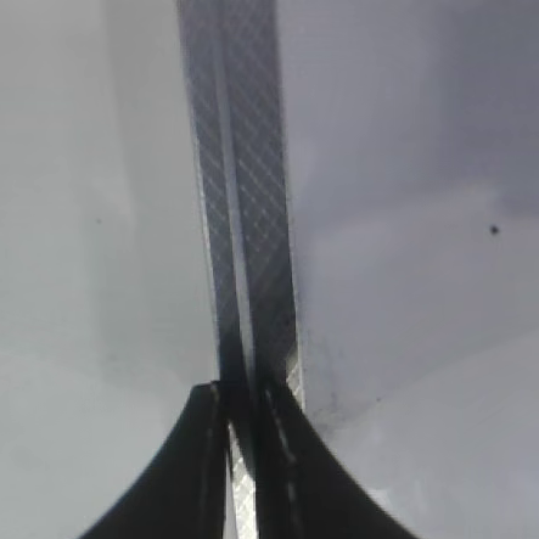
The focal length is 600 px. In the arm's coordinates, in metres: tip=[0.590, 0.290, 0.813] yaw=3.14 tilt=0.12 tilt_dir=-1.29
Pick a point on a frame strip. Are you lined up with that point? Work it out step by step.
Frame strip: pixel (248, 183)
Spot straight below the gripper: (245, 396)
Offset right in the picture: about 0.000 m
Offset up in the picture: about 0.051 m
Picture right, in the arm's axes = (cos(yaw), sin(yaw)) = (cos(3.14), sin(3.14)) = (-1.000, 0.002)
Picture up, in the arm's axes = (-sin(yaw), cos(yaw)) = (-0.002, -1.000)
Move = offset right * picture right + offset up * picture up = 0.000 * (-1.000, 0.002) + 0.051 * (-0.002, -1.000) = (0.000, -0.051) m
Target = tip + move = (0.590, 0.290) + (0.000, -0.051) = (0.590, 0.239) m
Length of the move = sqrt(0.000^2 + (-0.051)^2) = 0.051 m
Lined up (within 0.02 m)? 0.051 >= 0.02, so no
